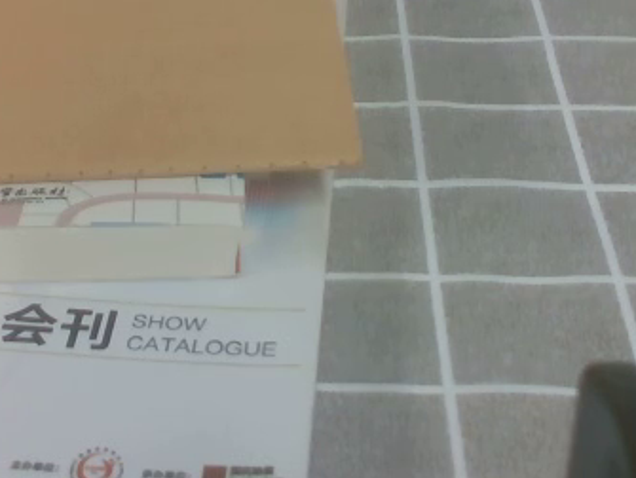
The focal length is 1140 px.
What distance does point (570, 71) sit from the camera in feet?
1.227

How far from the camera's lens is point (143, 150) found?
11.28 inches

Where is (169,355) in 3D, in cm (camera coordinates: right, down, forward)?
(-3.5, 2.8, 27.0)

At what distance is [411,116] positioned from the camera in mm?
355

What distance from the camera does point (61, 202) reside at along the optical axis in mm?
279

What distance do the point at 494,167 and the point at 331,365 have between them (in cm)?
9.0

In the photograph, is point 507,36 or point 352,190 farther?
point 507,36

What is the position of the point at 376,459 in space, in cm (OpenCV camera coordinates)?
(1.3, 5.0, 26.1)

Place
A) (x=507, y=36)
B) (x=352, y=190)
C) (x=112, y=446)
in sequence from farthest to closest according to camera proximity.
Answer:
(x=507, y=36) → (x=352, y=190) → (x=112, y=446)

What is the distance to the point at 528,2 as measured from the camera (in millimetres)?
404

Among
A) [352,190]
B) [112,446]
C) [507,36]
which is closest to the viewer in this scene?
[112,446]

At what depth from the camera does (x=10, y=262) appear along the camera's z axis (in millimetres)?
281

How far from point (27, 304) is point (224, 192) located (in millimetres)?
56

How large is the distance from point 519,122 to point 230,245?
4.58 inches

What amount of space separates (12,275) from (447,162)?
0.431 ft

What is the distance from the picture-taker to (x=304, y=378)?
0.268 metres

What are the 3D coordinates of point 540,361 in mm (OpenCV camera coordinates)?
(54, 30, 284)

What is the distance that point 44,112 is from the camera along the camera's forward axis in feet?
0.969

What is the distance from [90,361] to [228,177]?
0.057 m

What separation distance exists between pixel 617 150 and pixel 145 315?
15.2 centimetres

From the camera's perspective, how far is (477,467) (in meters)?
0.261

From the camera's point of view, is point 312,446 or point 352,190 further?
point 352,190

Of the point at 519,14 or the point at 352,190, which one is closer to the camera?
the point at 352,190
